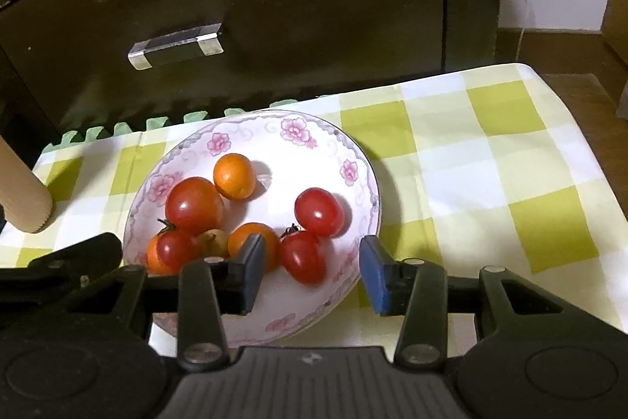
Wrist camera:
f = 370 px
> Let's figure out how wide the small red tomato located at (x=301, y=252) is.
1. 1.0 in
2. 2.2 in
1. 1.0 in
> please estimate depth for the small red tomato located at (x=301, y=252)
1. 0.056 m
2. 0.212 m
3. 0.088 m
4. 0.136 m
2. 0.212 m
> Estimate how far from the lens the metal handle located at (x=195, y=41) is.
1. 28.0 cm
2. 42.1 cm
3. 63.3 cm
1. 28.0 cm
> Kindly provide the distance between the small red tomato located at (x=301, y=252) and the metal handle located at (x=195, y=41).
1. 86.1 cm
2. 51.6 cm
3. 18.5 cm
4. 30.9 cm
3. 18.5 cm
